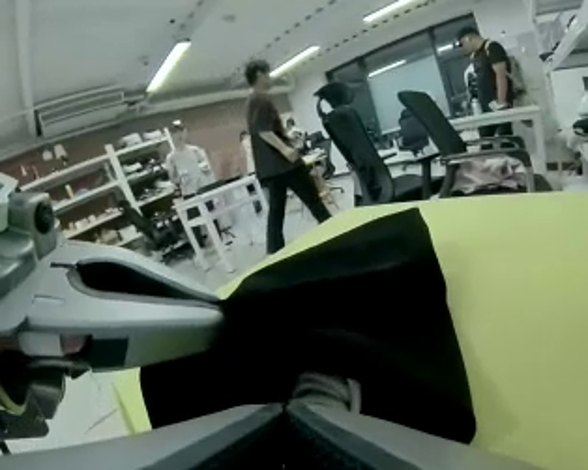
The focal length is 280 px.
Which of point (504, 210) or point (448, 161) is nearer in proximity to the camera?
point (504, 210)

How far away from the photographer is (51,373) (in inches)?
4.35

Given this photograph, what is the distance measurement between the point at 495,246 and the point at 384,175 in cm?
132.3

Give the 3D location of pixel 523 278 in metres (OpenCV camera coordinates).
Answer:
(0.242, 0.040, 0.251)

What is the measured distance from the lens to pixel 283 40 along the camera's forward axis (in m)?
4.588

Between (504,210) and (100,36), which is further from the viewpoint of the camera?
(100,36)

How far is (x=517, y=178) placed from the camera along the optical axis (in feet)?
3.624

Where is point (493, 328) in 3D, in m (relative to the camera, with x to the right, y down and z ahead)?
(0.176, 0.078, 0.212)

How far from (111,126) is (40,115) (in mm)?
1333

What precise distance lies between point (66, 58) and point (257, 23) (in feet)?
8.649

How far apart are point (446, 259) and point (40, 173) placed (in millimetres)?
4960

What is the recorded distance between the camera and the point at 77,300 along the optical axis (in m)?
0.112

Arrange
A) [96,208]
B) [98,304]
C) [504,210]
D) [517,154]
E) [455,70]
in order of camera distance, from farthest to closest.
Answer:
[455,70]
[96,208]
[517,154]
[504,210]
[98,304]

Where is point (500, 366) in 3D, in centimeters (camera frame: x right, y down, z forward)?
(15.8, 9.6, 17.4)

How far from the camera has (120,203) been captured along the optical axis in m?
3.834

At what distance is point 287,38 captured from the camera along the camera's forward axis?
4559 mm

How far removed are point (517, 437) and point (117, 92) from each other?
519.5 cm

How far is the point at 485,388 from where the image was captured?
0.538 ft

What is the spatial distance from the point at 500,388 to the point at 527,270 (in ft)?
0.537

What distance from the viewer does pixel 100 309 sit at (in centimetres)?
11.3

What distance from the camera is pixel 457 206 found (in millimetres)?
487

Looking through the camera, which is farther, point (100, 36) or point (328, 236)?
point (100, 36)

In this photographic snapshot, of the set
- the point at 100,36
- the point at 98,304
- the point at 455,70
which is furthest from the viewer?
the point at 455,70
